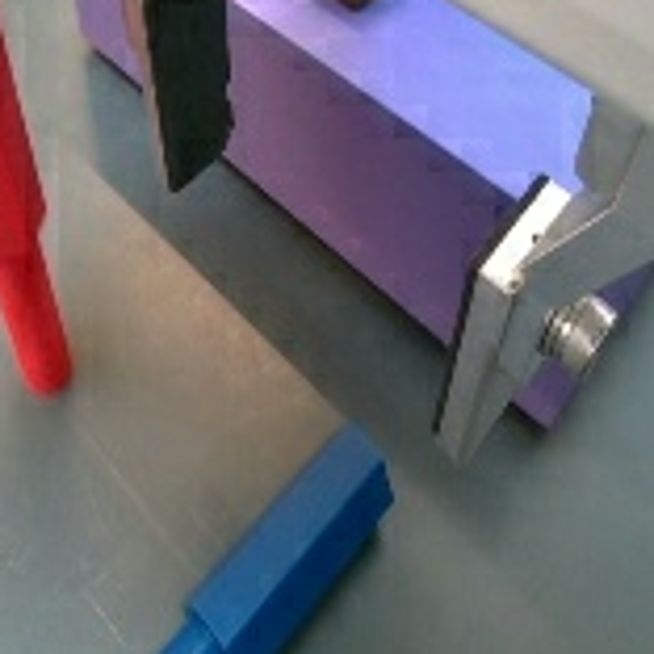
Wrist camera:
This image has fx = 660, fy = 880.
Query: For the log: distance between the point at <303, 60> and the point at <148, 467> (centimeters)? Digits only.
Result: 10.2
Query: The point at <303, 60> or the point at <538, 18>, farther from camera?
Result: point at <303, 60>
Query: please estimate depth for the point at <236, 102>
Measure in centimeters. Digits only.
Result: 23.2
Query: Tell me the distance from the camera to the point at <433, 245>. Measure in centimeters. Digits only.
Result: 19.5
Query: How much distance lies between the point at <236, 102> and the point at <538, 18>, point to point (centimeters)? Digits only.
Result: 17.2
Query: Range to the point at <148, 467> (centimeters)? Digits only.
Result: 18.5
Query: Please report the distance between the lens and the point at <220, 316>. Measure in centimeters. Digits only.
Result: 21.6
